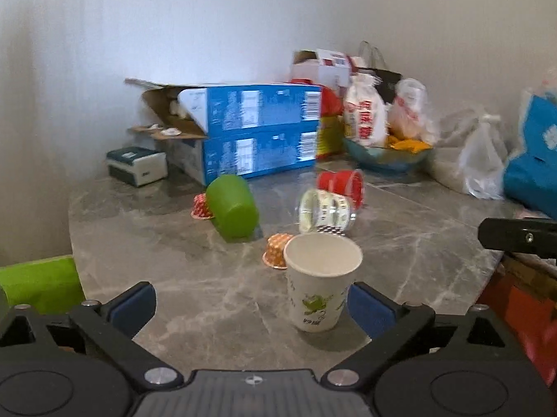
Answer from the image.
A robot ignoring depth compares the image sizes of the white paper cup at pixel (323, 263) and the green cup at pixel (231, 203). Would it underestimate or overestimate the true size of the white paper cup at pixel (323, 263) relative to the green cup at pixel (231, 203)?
overestimate

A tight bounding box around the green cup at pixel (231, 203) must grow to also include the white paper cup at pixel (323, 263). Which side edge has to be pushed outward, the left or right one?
right

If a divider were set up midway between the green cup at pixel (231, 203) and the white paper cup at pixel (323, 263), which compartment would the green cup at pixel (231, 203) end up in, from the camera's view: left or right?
left

